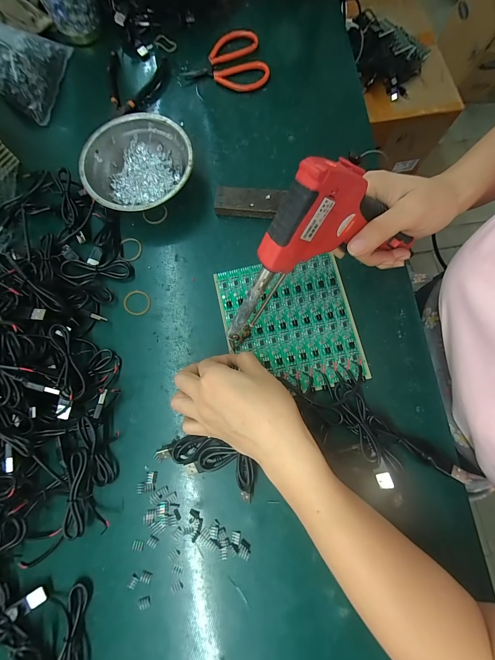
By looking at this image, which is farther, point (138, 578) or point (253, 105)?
point (253, 105)

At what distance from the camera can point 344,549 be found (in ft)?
0.633

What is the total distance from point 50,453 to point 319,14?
68.8 centimetres

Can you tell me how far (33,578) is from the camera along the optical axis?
10.44 inches

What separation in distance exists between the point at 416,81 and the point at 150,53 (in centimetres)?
73.7

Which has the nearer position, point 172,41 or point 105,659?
point 105,659

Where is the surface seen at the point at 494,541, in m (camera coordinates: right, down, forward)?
(0.447, 0.382, 0.501)

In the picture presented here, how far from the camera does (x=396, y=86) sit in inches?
28.46

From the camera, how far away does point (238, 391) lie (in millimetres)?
222

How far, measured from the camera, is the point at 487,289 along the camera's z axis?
0.207 meters

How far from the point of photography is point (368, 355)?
302 mm

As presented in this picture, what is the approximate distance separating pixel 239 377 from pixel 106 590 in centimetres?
24.6

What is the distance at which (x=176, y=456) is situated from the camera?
27.3 cm

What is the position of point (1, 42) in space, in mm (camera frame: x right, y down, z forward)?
(-294, -344, 331)

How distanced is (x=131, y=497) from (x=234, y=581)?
5.02 inches

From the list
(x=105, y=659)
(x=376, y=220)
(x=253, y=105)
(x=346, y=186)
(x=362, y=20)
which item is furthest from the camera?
(x=362, y=20)

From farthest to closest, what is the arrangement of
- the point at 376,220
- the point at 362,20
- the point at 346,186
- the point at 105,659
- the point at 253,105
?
the point at 362,20 → the point at 253,105 → the point at 105,659 → the point at 376,220 → the point at 346,186

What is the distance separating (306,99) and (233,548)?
53.6cm

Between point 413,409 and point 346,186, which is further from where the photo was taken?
point 413,409

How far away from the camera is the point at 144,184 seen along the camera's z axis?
1.107ft

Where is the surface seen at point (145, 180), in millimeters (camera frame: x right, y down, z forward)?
(-124, -182, 337)

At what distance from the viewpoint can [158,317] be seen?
0.318 meters

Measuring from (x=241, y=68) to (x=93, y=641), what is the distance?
662 millimetres
